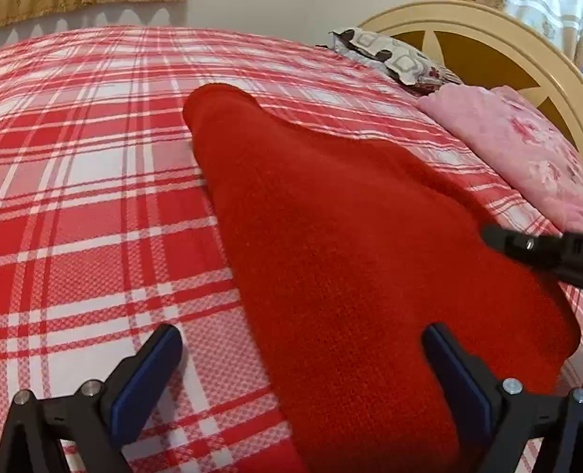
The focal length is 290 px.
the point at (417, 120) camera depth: 54.4 cm
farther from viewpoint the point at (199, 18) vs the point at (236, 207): The point at (199, 18)
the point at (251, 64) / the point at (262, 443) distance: 60.2 cm
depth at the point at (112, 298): 12.0 cm
